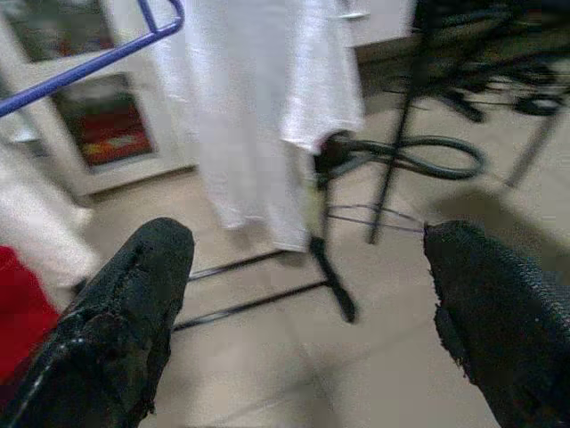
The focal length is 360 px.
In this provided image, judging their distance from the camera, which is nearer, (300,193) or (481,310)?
(481,310)

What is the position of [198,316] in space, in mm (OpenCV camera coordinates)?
(-219, 267, 902)

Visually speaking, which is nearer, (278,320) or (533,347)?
(533,347)

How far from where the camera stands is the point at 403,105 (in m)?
0.72

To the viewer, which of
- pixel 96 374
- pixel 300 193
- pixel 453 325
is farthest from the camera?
pixel 300 193

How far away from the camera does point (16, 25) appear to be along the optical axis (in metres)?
0.89

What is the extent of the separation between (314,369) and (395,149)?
0.52 metres

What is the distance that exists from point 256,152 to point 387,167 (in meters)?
0.32

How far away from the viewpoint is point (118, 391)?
0.06 m

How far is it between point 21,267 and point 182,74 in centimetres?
41.5

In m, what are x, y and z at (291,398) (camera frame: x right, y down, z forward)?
(0.014, 0.403, 0.770)

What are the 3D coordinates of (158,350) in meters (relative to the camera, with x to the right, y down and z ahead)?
(-0.026, 0.029, 0.073)

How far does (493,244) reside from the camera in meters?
0.08

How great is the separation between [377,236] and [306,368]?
1.375 feet

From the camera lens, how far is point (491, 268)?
0.242ft

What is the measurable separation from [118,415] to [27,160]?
55.3cm

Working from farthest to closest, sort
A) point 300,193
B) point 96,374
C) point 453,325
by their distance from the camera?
point 300,193, point 453,325, point 96,374

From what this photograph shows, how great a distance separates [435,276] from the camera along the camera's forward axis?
0.09 meters

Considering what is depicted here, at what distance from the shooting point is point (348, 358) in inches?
32.03

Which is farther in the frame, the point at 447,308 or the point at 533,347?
the point at 447,308

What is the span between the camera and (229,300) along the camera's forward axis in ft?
3.04

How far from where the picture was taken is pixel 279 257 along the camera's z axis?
1018 mm

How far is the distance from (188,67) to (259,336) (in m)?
0.61
